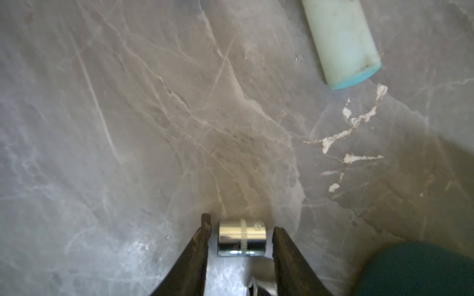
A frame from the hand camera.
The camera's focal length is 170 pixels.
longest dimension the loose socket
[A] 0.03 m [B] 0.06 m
[A]
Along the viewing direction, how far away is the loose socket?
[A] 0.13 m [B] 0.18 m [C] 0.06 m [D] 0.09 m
[D]
